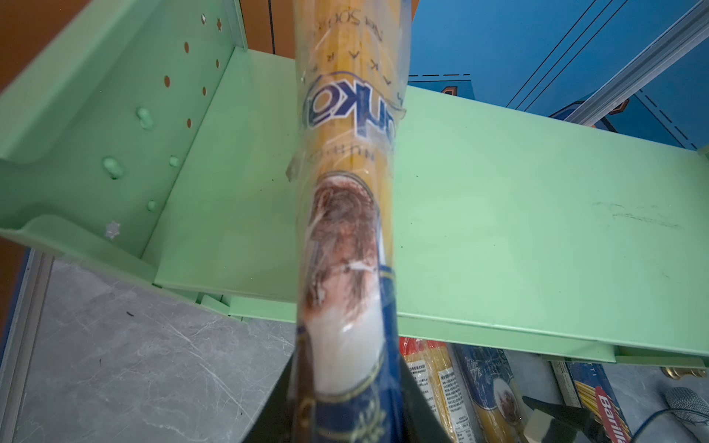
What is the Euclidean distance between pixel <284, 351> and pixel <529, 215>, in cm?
Roughly 35.1 cm in a straight line.
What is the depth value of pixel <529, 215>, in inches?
The camera is 7.7 in from pixel <529, 215>.
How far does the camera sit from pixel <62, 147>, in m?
I'd say 0.090 m.
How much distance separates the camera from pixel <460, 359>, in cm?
Around 39.1 cm.
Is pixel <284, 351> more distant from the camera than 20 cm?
Yep
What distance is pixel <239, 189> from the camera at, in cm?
Its depth is about 16.6 cm.
